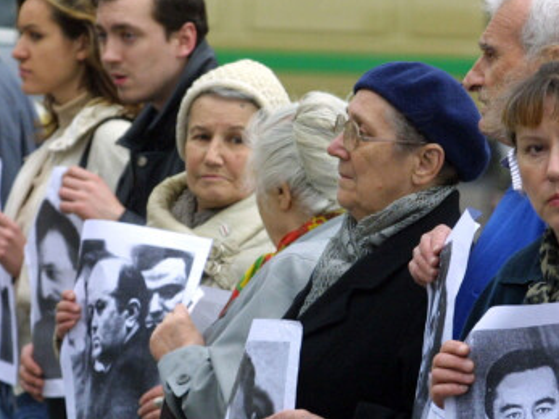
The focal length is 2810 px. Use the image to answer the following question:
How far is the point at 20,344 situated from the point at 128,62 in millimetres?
900

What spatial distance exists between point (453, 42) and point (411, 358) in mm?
23820

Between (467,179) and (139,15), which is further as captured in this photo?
(139,15)

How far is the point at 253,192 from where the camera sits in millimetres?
7391

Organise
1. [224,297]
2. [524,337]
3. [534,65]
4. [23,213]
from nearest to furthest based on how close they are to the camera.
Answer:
[524,337] < [534,65] < [224,297] < [23,213]

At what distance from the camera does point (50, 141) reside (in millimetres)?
8497

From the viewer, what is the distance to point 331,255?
6168 millimetres

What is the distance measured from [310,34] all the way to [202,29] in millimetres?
21031

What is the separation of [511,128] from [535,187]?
189 mm

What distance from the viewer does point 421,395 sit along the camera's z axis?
5.59 meters

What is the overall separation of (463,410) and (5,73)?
4206 millimetres

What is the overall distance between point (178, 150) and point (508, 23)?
1759 mm

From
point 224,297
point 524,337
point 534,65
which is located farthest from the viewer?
point 224,297

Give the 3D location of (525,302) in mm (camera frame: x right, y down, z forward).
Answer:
(454, 170, 5157)

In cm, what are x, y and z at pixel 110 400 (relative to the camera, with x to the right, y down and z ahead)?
(-44, 50, 728)

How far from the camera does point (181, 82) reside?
7965 millimetres

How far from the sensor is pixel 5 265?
27.0 feet

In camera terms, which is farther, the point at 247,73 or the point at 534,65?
the point at 247,73

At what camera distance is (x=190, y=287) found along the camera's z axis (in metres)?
7.10

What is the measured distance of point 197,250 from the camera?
7.09 metres

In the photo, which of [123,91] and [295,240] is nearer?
[295,240]

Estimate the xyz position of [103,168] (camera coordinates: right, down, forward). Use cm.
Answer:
(-51, -12, 817)

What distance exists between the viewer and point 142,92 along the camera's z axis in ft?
26.4
